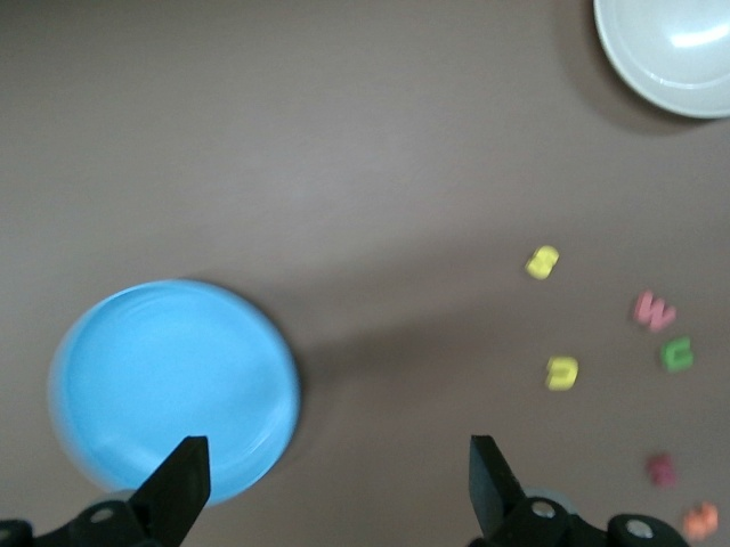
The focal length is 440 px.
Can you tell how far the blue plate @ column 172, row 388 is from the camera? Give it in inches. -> 15.0 inches
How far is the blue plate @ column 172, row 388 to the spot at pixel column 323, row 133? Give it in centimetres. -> 25.3 centimetres
